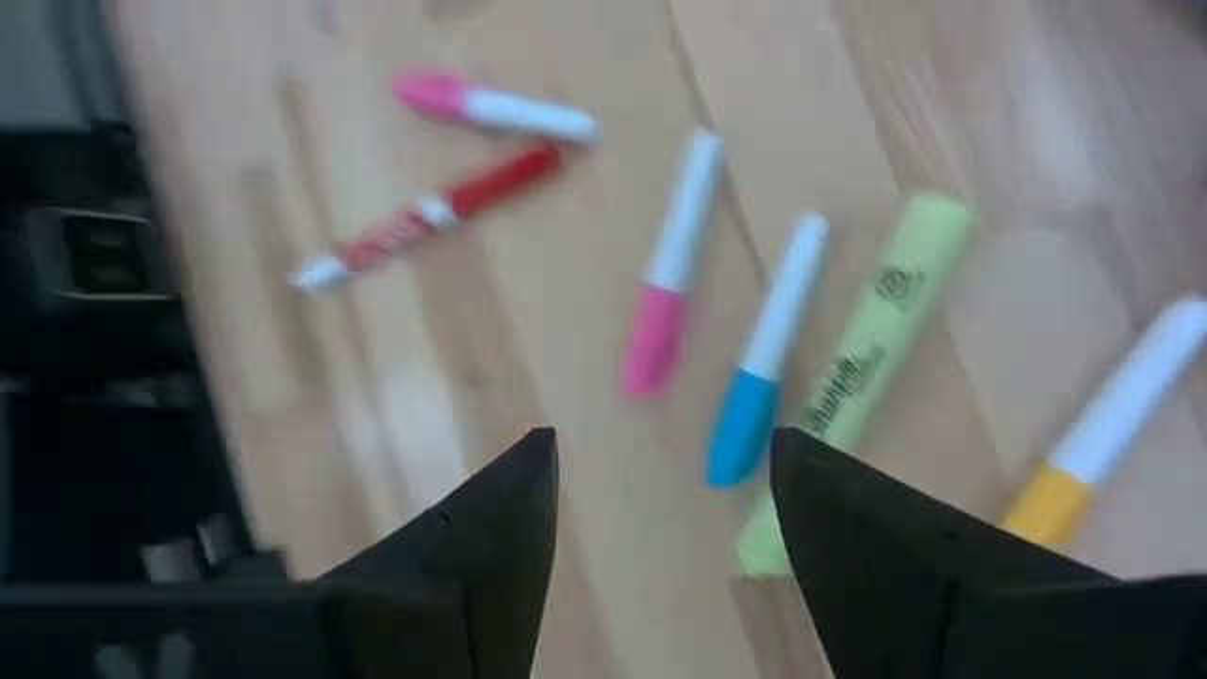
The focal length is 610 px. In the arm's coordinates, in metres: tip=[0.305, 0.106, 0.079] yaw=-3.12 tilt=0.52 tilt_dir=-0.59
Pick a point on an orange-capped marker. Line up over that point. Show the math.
Orange-capped marker: at (1106, 425)
Where the gripper would land: (755, 387)
Error right in the image ≈ 0.086 m
Error up in the image ≈ -0.005 m
Image right, in the arm's axes = (cos(yaw), sin(yaw)) = (cos(-3.12), sin(-3.12)) = (-1.000, -0.022)
Image up, in the arm's axes = (-sin(yaw), cos(yaw)) = (0.022, -1.000)
Move = error right × image right + error up × image up = 0.086 × (-1.000, -0.022) + (-0.005) × (0.022, -1.000) = (-0.086, 0.003) m
New position = tip + move = (0.305, 0.106) + (-0.086, 0.003) = (0.219, 0.109) m
Distance to move = √((-0.086)² + 0.003²) = 0.086 m
Lined up before the move (within 0.02 m)? 0.086 ≥ 0.02, so no
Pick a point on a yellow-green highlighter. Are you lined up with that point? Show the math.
Yellow-green highlighter: at (859, 368)
Where the gripper would land: (755, 387)
Error right in the image ≈ 0.028 m
Error up in the image ≈ 0.006 m
Image right, in the arm's axes = (cos(yaw), sin(yaw)) = (cos(-3.12), sin(-3.12)) = (-1.000, -0.022)
Image up, in the arm's axes = (-sin(yaw), cos(yaw)) = (0.022, -1.000)
Move = error right × image right + error up × image up = 0.028 × (-1.000, -0.022) + 0.006 × (0.022, -1.000) = (-0.028, -0.007) m
New position = tip + move = (0.305, 0.106) + (-0.028, -0.007) = (0.277, 0.099) m
Distance to move = √((-0.028)² + (-0.007)²) = 0.029 m
Lined up (within 0.02 m)? 0.029 ≥ 0.02, so no
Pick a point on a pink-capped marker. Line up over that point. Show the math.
Pink-capped marker: at (668, 274)
Where the gripper would land: (755, 387)
Error right in the image ≈ -0.027 m
Error up in the image ≈ 0.034 m
Image right, in the arm's axes = (cos(yaw), sin(yaw)) = (cos(-3.12), sin(-3.12)) = (-1.000, -0.022)
Image up, in the arm's axes = (-sin(yaw), cos(yaw)) = (0.022, -1.000)
Move = error right × image right + error up × image up = -0.027 × (-1.000, -0.022) + 0.034 × (0.022, -1.000) = (0.028, -0.033) m
New position = tip + move = (0.305, 0.106) + (0.028, -0.033) = (0.333, 0.073) m
Distance to move = √(0.028² + (-0.033)²) = 0.043 m
Lined up before the move (within 0.02 m)? 0.043 ≥ 0.02, so no
